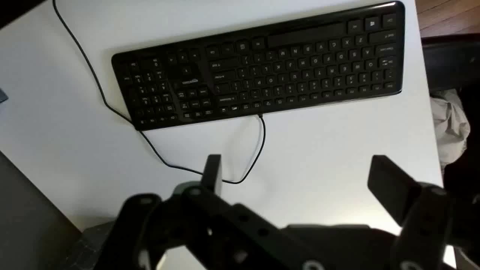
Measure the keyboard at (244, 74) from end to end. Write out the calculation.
True span ≈ 45.0 cm
Edge pixels: (123, 97), (403, 46)
Span in the image = √((403 - 123)² + (97 - 46)²) = 285 px
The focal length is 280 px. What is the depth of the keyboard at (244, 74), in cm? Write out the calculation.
Depth = focal length · true span / span in the image = 280 · 45.0 / 285 = 44.2 cm
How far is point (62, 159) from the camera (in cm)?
57.0
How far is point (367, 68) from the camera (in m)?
0.42
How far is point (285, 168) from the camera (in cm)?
54.1
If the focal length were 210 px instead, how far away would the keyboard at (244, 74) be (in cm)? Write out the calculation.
Depth = focal length · true span / span in the image = 210 · 45.0 / 285 = 33.2 cm
